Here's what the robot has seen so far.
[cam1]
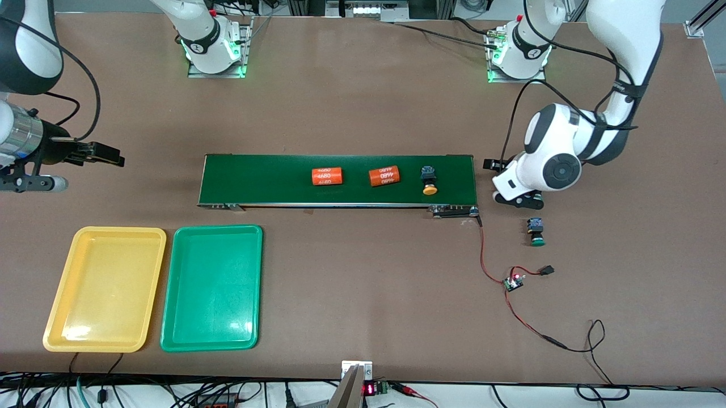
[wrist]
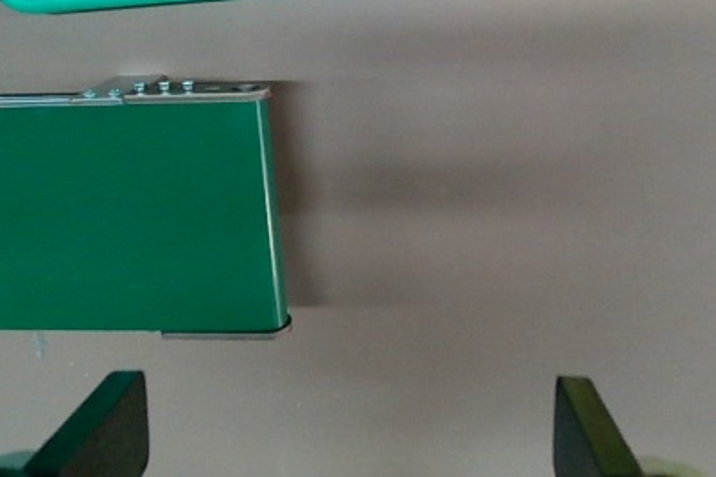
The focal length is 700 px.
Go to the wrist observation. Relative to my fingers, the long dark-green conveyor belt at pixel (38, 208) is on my left.
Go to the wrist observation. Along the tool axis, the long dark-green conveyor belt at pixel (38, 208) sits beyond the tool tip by 258 millimeters.
